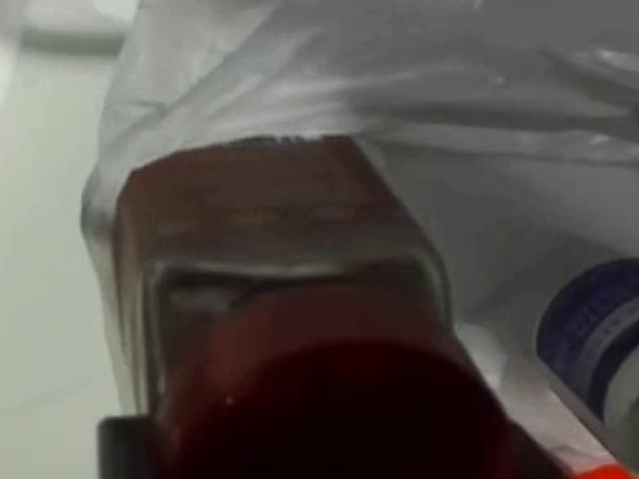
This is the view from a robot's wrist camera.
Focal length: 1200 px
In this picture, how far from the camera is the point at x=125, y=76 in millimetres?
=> Around 315 mm
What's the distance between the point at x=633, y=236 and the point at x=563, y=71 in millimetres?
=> Around 51 mm
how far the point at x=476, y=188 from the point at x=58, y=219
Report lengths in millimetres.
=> Around 115 mm
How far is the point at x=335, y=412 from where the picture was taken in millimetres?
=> Around 146 mm
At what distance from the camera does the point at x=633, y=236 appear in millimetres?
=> Around 351 mm
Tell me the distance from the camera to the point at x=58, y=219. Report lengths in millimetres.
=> Around 330 mm
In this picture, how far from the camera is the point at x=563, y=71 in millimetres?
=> Around 336 mm
